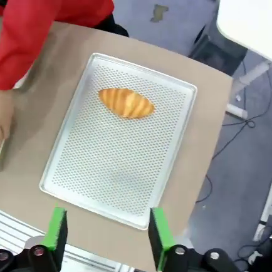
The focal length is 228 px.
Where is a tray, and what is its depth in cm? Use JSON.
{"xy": [96, 176], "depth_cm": 58.6}
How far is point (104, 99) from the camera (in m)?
0.571
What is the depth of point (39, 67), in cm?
61.6
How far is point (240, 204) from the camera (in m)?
1.412
